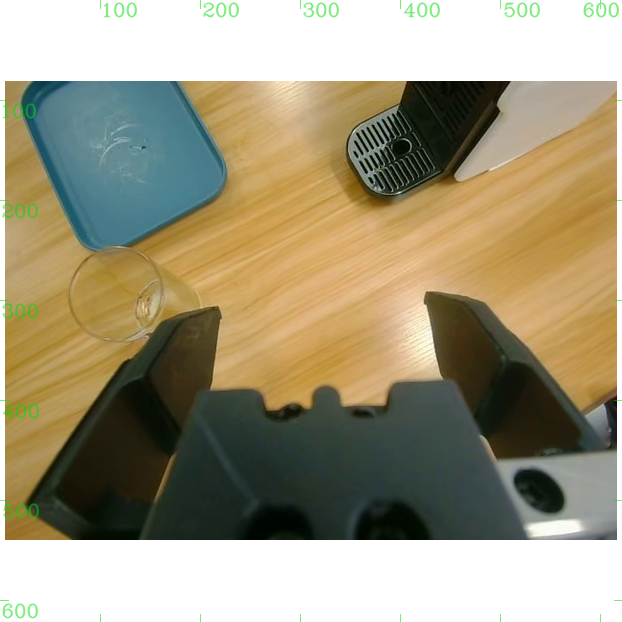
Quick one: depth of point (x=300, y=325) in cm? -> Roughly 29.1 centimetres from the viewpoint.
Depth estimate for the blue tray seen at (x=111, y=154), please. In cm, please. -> Somewhere near 30.2 centimetres.
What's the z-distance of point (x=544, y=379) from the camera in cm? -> I'd estimate 6.9 centimetres.
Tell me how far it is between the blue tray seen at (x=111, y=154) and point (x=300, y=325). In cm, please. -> My estimate is 27.7 centimetres.
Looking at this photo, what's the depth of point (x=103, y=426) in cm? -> I'd estimate 6.4 centimetres.
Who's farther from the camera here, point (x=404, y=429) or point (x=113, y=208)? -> Point (x=113, y=208) sits farther back.
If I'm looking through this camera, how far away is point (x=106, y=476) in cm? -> 6.3 centimetres or so.
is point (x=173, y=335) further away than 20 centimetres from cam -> No.
